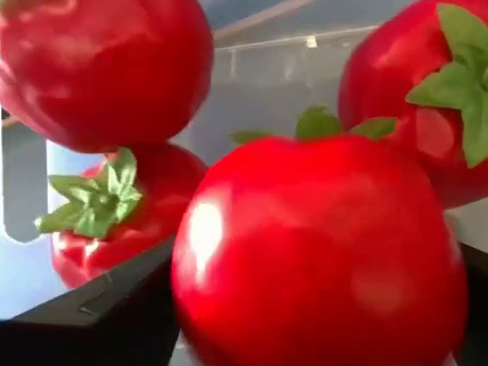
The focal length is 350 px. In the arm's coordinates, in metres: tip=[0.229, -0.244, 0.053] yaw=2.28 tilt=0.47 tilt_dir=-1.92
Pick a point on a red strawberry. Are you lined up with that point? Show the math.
Red strawberry: pixel (320, 266)
Spot straight below the gripper: (314, 251)
Error right in the picture ≈ 0.008 m
Error up in the picture ≈ 0.003 m
Picture right, in the arm's axes = (cos(yaw), sin(yaw)) = (cos(2.28), sin(2.28)) = (-0.651, 0.759)
Picture up, in the arm's axes = (-sin(yaw), cos(yaw)) = (-0.759, -0.651)
Move = error right · picture right + error up · picture up = 0.008 · (-0.651, 0.759) + 0.003 · (-0.759, -0.651) = (-0.007, 0.004) m
Target = tip + move = (0.229, -0.244) + (-0.007, 0.004) = (0.222, -0.240) m
Distance to move = √((-0.007)² + 0.004²) = 0.008 m
Lined up (within 0.02 m)? 0.008 < 0.02, so yes
